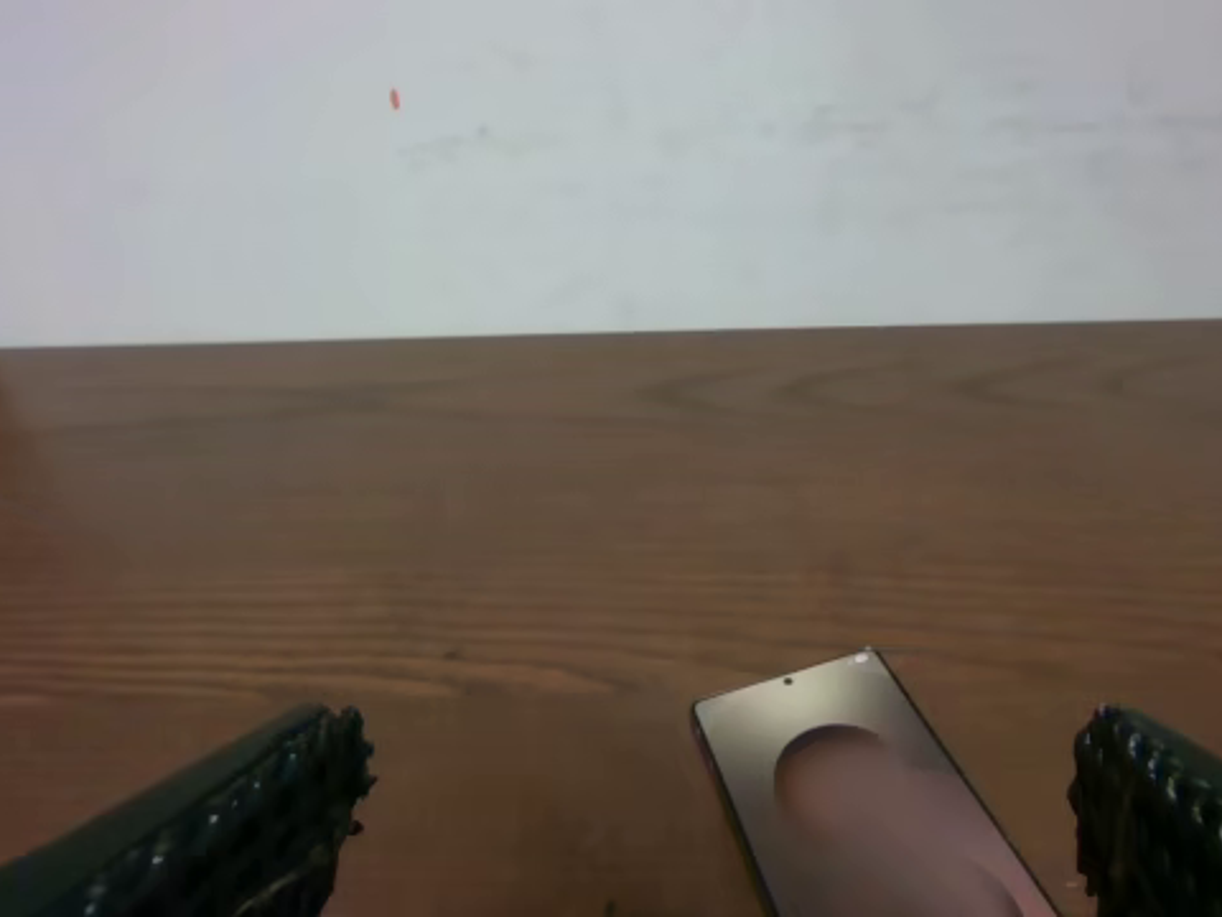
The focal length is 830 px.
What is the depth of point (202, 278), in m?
0.582
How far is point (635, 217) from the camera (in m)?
0.568
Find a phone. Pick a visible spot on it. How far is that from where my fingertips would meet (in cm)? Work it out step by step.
Where the fingertips would meet: at (714, 751), depth ~ 9.5 cm
Phone: at (871, 839), depth ~ 25.4 cm
Forward = object depth - fingertip depth = 25.4 - 9.5 = 15.9 cm
Right of the fingertips ~ 4.7 cm
Down from the fingertips ~ 8.3 cm
Straight-line distance = sqrt(forward**2 + right**2 + down**2) = sqrt(15.9**2 + 4.7**2 + 8.3**2) = 18.5 cm
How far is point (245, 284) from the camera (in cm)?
58.5
